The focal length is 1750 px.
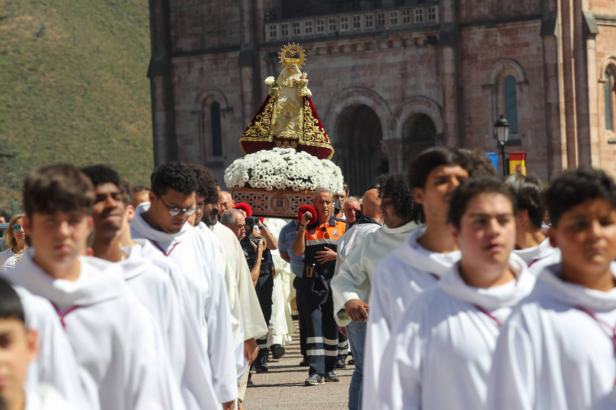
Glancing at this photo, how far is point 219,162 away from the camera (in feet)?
215

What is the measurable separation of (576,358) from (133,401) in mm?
1778

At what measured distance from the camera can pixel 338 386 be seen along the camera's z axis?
62.2 ft

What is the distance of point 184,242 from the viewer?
412 inches

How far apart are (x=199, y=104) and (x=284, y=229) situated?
45487mm

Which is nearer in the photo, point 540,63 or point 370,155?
point 540,63

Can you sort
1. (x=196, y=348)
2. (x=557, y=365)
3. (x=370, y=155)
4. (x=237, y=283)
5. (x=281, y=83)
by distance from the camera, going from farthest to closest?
(x=370, y=155), (x=281, y=83), (x=237, y=283), (x=196, y=348), (x=557, y=365)

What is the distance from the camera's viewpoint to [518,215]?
919 centimetres

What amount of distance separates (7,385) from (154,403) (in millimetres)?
1931

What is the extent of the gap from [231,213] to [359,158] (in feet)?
147

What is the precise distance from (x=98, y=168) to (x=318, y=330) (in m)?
11.3

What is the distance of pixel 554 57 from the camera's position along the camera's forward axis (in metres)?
53.3

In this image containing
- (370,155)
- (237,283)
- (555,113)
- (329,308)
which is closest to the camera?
(237,283)

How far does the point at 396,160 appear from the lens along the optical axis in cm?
5867

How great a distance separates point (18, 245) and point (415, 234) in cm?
1004

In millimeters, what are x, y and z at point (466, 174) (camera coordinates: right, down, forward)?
(732, -142, 8105)

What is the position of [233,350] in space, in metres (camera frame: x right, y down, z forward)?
(-0.44, 0.87, 10.45)

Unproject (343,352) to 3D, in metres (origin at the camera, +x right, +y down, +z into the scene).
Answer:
(0.44, 1.82, 21.51)

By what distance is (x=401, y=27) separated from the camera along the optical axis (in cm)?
5791

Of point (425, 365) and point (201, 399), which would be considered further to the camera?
point (201, 399)

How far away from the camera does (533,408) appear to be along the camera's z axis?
21.1 feet

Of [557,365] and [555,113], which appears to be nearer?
[557,365]

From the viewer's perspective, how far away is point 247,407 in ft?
55.7
